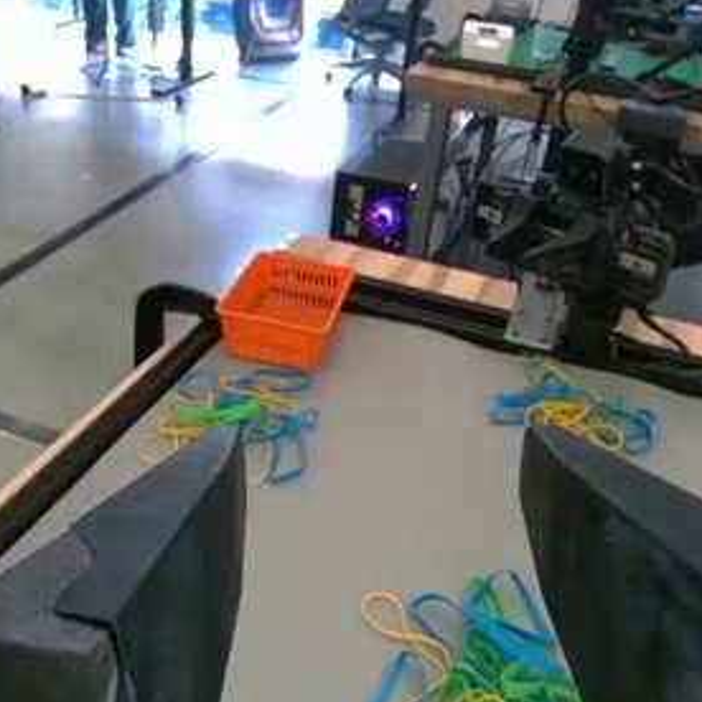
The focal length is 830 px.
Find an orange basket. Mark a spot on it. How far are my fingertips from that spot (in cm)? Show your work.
Where the fingertips would meet: at (383, 467), depth ≈ 11.0 cm
Orange basket: at (286, 298), depth ≈ 92.0 cm
Forward = object depth − fingertip depth = 92.0 − 11.0 = 81.0 cm
Right of the fingertips ≈ -3.4 cm
Down from the fingertips ≈ -4.6 cm
Straight-line distance = √(forward² + right² + down²) = √(81.0² + (-3.4)² + (-4.6)²) = 81.2 cm
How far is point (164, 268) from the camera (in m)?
2.739
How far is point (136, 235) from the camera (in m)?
2.937
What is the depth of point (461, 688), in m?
0.507
